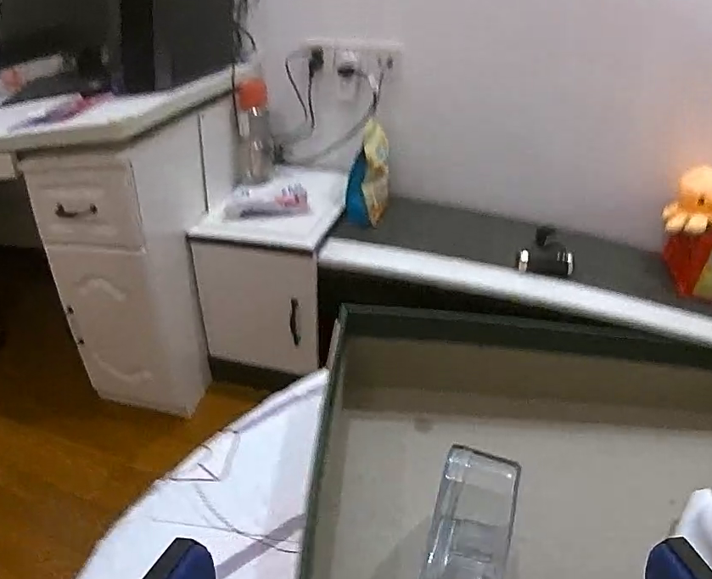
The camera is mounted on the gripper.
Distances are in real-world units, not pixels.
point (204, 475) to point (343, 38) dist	1162 mm.
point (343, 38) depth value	1176 mm.
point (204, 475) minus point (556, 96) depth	-854 mm.
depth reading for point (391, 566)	211 mm.
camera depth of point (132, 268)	995 mm.
